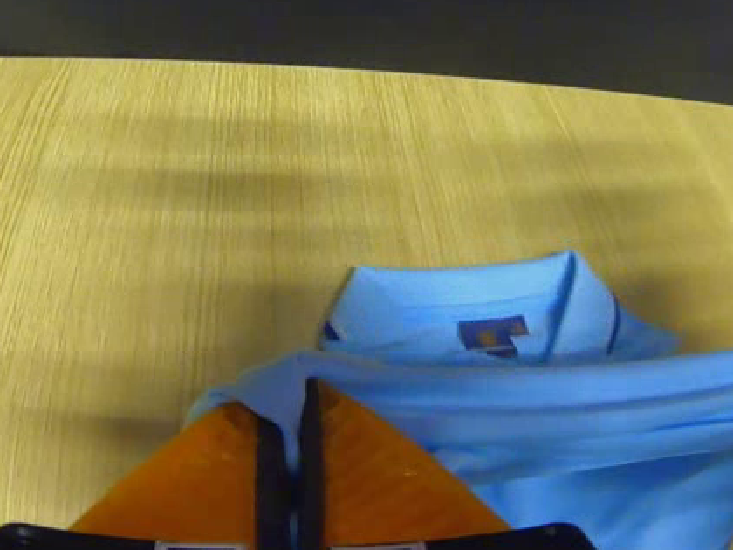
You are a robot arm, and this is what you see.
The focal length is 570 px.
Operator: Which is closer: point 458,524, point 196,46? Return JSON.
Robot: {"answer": "point 458,524"}
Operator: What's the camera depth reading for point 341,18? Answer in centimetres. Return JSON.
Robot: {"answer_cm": 31.6}
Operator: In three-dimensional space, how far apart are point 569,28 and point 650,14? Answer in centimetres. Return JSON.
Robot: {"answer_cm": 6.3}
